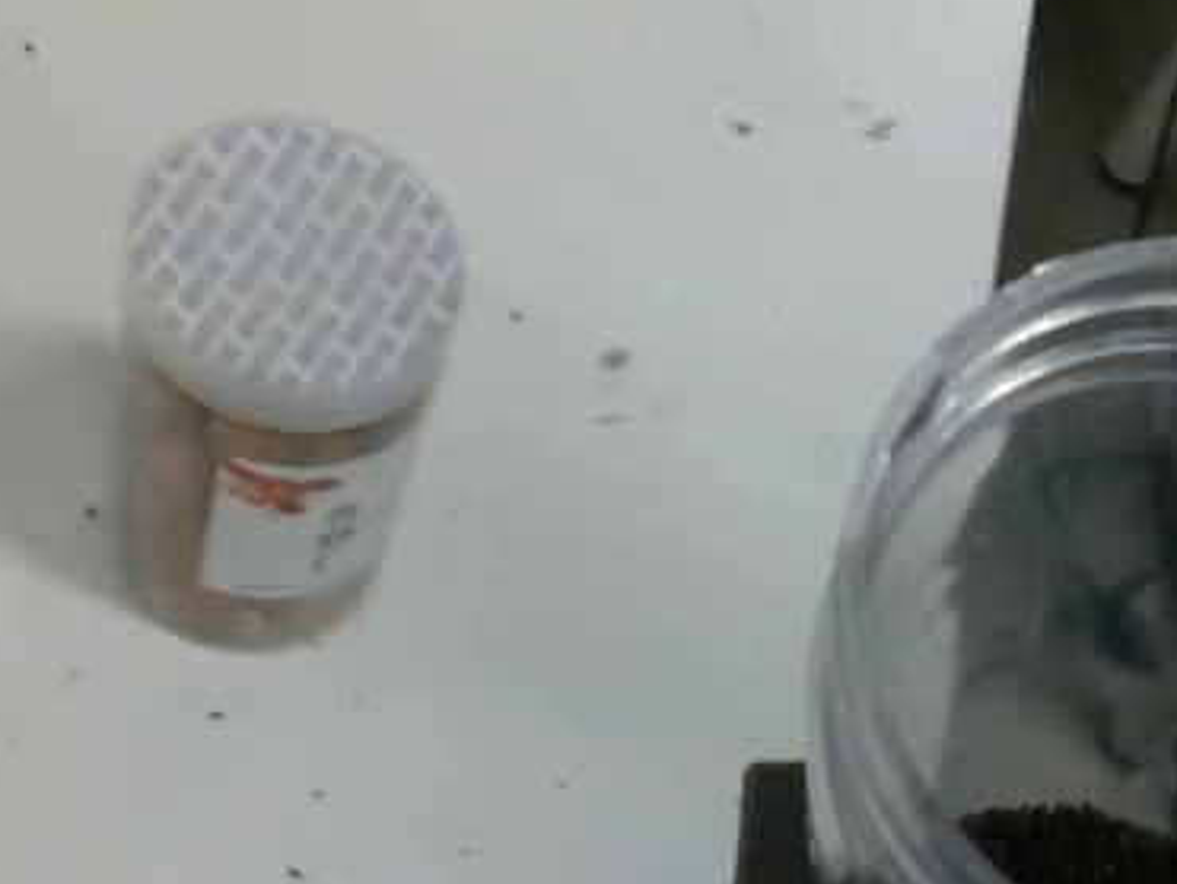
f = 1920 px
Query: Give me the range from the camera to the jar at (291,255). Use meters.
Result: Approx. 0.373 m.
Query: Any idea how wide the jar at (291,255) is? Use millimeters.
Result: Approx. 58 mm.
